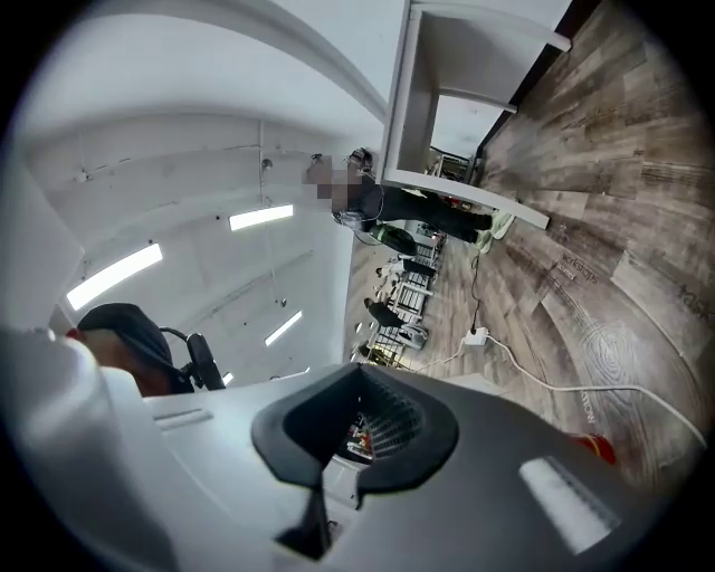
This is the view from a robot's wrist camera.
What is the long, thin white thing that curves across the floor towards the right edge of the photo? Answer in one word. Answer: cable
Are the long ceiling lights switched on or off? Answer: switched on
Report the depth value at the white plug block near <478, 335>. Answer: 0.77 m
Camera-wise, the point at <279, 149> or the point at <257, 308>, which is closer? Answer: the point at <279, 149>
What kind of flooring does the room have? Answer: wood-look planks
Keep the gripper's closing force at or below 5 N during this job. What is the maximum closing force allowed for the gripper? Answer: The gripper's closing force may be at most 5 N.
